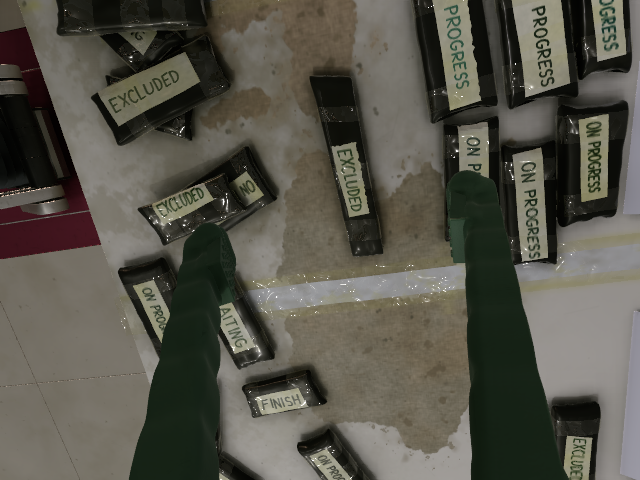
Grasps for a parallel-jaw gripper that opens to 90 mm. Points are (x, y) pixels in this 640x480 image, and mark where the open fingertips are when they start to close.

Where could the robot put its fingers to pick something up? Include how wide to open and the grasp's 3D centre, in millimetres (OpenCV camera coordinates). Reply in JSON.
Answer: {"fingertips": [[321, 175], [378, 161]], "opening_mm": 54, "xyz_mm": [28, -66, 355]}

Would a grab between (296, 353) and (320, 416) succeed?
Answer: Yes

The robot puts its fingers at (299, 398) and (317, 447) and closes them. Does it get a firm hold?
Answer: No

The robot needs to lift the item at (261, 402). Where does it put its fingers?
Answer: [[274, 368], [293, 412]]

